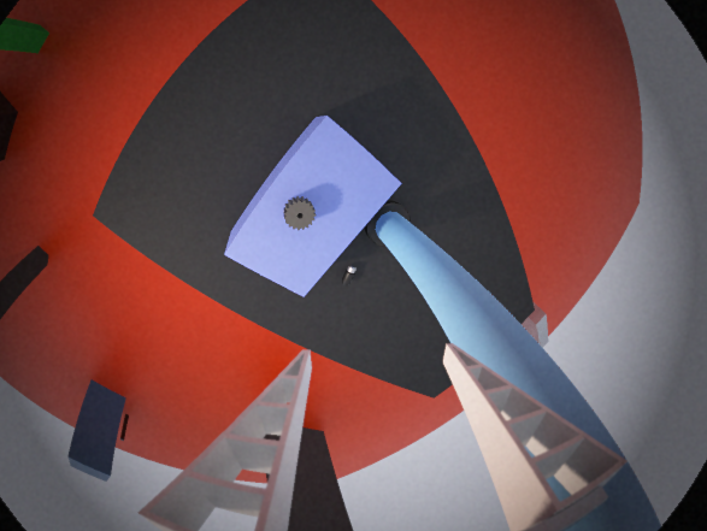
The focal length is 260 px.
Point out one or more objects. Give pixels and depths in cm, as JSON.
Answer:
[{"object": "gear", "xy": [299, 207], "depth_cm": 31.7}, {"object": "box", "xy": [335, 198], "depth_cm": 34.8}, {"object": "plug", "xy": [348, 275], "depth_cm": 51.0}]

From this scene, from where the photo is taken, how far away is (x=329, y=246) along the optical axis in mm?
384

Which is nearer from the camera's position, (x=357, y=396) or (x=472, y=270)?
(x=472, y=270)

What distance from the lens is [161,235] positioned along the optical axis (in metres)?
0.37

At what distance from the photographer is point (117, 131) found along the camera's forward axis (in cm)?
67.8

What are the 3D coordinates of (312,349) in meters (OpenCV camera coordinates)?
(-0.102, 0.213, 0.622)

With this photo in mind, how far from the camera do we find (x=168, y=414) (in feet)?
5.56

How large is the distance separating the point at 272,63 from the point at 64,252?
160.7 cm

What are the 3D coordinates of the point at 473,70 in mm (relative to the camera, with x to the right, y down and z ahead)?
(663, -1040, 1006)

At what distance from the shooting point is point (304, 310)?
54.7 cm

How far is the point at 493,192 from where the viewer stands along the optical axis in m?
0.54

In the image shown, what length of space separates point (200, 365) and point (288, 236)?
1656mm

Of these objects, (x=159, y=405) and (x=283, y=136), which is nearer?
(x=283, y=136)

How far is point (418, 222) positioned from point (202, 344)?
5.000 ft

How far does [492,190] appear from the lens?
534 millimetres

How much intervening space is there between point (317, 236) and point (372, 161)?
0.13 metres

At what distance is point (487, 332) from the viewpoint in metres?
0.16

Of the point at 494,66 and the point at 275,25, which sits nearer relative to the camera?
the point at 275,25
